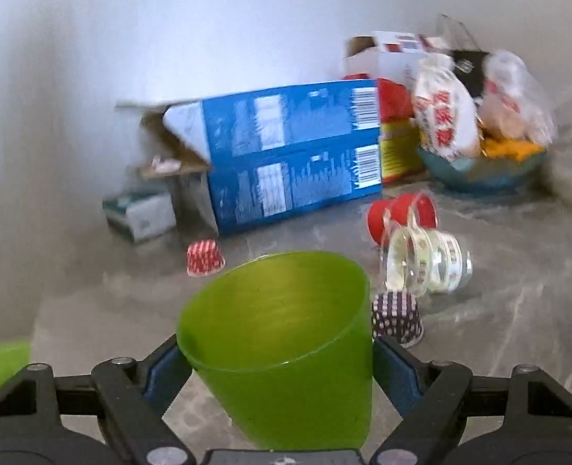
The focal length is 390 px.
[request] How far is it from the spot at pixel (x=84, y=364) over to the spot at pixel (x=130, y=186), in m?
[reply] 0.483 m
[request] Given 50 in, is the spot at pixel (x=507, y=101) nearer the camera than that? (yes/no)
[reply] yes
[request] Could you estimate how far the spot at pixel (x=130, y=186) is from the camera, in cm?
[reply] 74.0 cm
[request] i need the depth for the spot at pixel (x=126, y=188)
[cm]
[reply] 73.7 cm
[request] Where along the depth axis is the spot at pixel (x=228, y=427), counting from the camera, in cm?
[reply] 24.5 cm
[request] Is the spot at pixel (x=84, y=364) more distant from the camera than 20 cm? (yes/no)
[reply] yes
